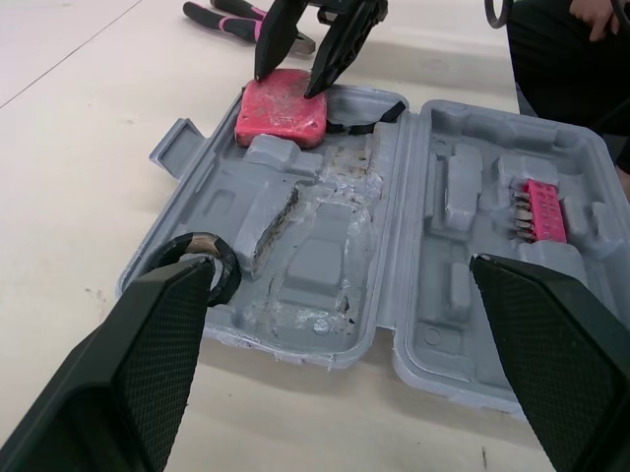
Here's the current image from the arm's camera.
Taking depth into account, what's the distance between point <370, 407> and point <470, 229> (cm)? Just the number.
10.9

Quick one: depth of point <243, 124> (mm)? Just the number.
249

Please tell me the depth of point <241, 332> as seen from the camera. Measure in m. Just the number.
0.162

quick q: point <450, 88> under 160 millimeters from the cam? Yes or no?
No.

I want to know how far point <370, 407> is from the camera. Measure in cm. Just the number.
16.2

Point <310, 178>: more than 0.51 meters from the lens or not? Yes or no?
No.

